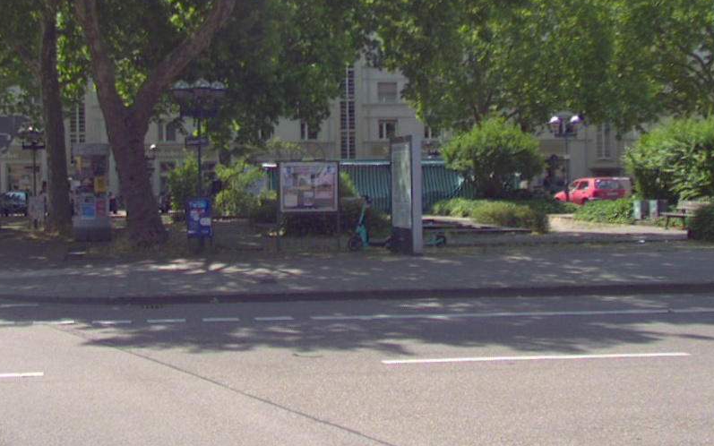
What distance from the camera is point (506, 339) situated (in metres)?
10.4

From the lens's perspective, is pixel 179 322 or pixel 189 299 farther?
pixel 189 299

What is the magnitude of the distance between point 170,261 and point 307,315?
29.7 ft

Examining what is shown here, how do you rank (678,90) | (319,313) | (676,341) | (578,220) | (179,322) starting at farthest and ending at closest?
(678,90) > (578,220) > (319,313) > (179,322) > (676,341)

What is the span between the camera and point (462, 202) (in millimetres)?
41566

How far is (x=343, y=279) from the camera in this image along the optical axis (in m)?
16.0

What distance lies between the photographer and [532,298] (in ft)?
46.9

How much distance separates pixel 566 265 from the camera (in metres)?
18.6

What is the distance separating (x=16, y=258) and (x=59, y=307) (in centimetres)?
1089

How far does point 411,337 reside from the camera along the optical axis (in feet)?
34.3

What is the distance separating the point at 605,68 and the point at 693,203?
2426 cm

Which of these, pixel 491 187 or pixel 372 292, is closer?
pixel 372 292

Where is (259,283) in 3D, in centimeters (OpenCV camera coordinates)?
(-171, 102, 1549)

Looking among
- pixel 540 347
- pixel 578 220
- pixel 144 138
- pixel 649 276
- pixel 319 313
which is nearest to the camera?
pixel 540 347

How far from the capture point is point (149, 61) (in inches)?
1269

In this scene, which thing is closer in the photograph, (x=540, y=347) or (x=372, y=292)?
(x=540, y=347)

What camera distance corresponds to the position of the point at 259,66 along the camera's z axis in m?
27.0

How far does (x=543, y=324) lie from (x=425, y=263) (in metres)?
6.65

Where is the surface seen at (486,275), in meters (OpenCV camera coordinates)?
(2.20, 0.90, 16.72)

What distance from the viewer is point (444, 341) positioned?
10162 millimetres

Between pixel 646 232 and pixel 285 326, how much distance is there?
827 inches

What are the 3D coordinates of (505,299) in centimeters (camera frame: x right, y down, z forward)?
(215, 111, 1419)

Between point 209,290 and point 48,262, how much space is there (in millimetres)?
8595
